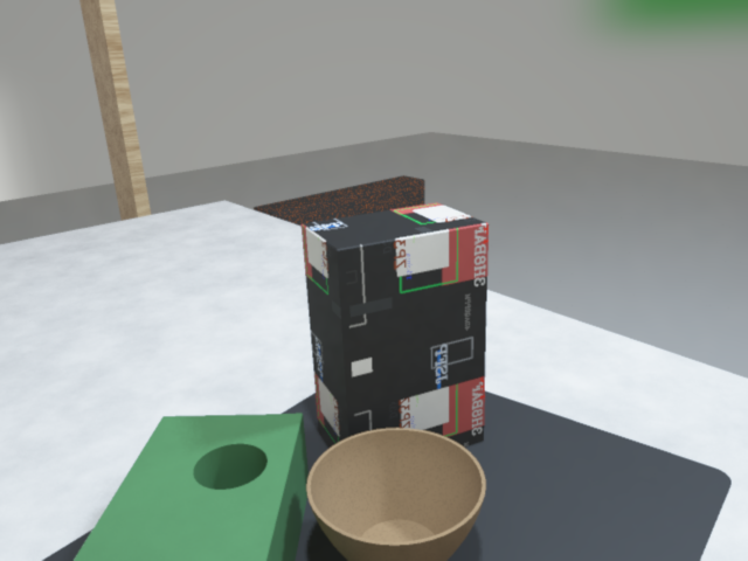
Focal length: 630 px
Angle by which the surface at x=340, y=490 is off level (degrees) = 64
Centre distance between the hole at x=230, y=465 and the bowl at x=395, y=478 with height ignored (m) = 0.09
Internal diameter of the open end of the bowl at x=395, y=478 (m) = 0.09
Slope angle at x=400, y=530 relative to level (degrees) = 0
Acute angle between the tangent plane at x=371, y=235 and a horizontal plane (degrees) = 0
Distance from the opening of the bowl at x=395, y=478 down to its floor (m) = 0.05
